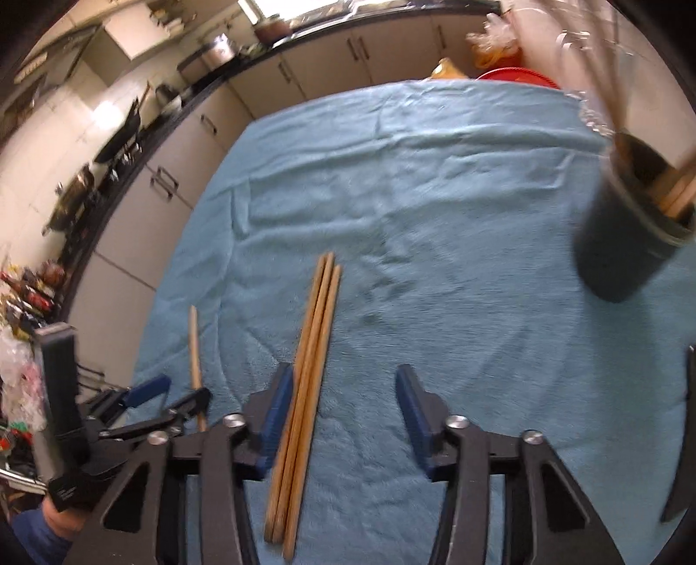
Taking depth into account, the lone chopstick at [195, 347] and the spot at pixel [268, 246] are 12.5 cm apart.
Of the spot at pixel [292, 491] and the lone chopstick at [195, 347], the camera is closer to the spot at pixel [292, 491].
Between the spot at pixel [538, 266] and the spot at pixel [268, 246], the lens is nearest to the spot at pixel [538, 266].
